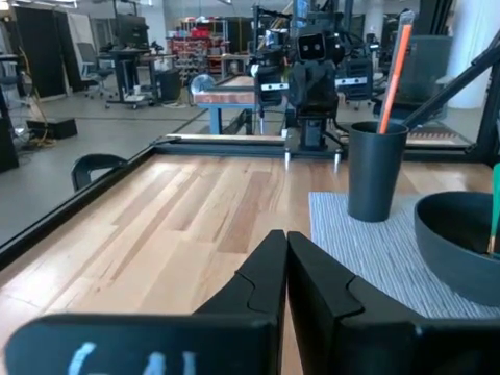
Operator: If the robot grabbed at the view's centre and missed the dark cup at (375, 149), which way should the next attempt move, right or left? Format: JSON
Robot: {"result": "right"}
Operator: Gust hitting the dark cup on its centre-facing side: would it move right or left in the photo? Format: JSON
Robot: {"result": "right"}
